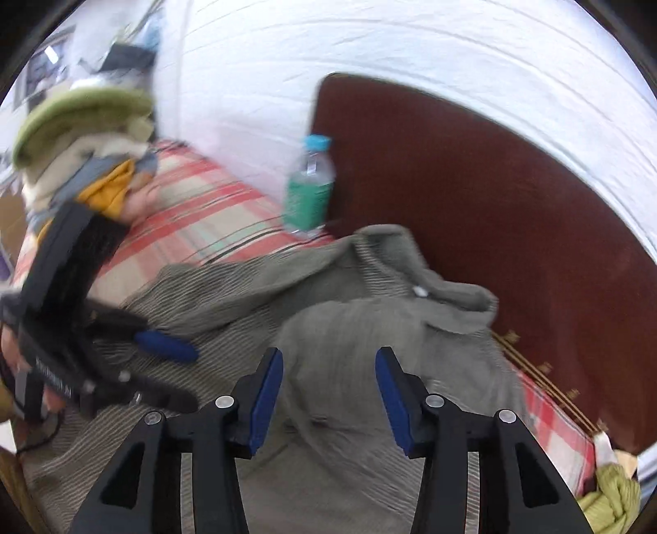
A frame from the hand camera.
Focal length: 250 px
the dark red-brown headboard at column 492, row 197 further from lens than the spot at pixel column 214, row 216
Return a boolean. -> false
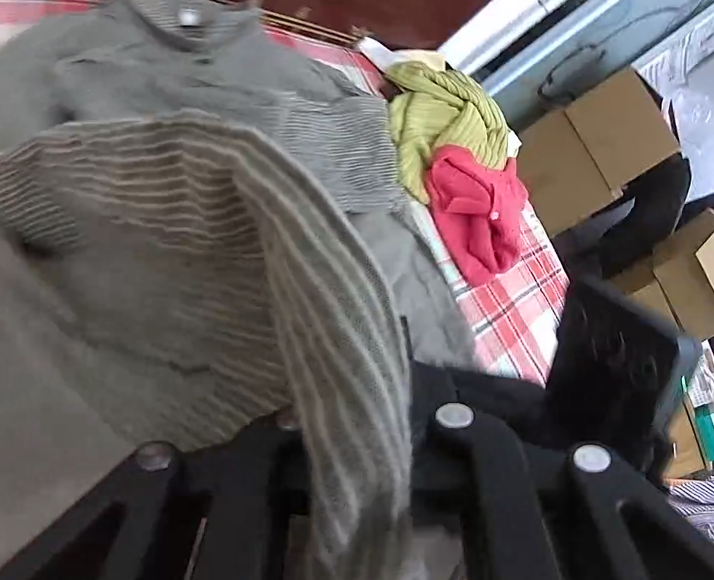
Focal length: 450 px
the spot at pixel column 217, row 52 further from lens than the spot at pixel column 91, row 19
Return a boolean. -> true
